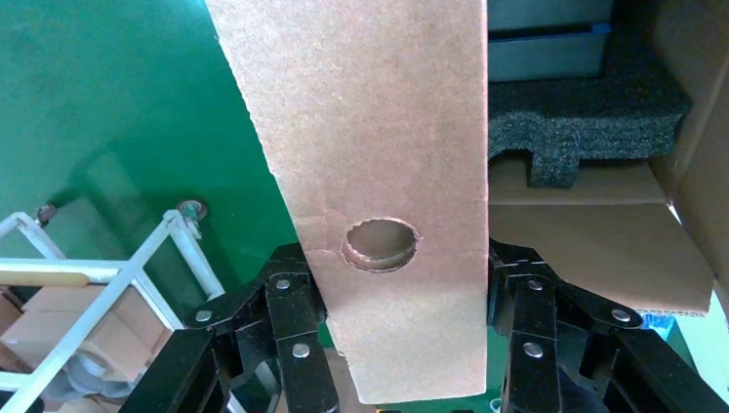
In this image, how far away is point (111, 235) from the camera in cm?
175.7

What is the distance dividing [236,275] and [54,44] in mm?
991

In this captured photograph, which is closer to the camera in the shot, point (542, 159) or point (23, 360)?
point (542, 159)

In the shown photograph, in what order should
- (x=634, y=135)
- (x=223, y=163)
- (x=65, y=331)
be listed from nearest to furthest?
(x=634, y=135) < (x=65, y=331) < (x=223, y=163)

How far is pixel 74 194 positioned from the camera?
162.8 centimetres

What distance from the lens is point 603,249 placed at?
13.38 inches

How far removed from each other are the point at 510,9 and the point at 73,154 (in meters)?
1.582

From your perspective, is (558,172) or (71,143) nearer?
(558,172)

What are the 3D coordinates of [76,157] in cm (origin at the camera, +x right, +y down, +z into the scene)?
(-100.7, -17.0, 149.4)

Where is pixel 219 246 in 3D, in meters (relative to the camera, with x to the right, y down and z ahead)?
(-0.567, 0.157, 1.661)

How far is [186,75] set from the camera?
1.197m

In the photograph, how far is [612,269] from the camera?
1.039 ft

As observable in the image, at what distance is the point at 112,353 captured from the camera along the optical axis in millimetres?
1074

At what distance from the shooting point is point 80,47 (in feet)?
3.959

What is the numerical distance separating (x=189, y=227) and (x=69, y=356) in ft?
1.735

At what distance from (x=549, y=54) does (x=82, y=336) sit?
113.2 centimetres

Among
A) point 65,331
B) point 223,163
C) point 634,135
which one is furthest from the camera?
point 223,163

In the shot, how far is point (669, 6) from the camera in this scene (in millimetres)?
385

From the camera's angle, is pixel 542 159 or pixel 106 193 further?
pixel 106 193

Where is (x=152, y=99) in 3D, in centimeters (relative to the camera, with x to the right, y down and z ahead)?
(-62.7, -31.8, 127.1)

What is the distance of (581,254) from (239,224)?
1.368 m

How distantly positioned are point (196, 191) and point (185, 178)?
6.2 cm

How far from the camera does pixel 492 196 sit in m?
0.426
